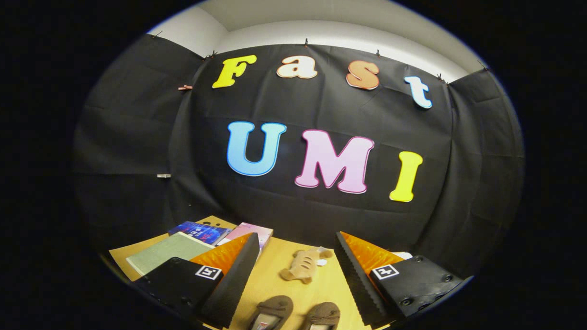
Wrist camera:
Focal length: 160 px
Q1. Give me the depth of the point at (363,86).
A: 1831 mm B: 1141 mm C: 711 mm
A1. C

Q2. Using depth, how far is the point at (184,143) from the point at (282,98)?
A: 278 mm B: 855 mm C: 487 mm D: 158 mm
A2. B

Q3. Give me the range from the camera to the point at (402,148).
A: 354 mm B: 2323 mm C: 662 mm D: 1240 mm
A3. C

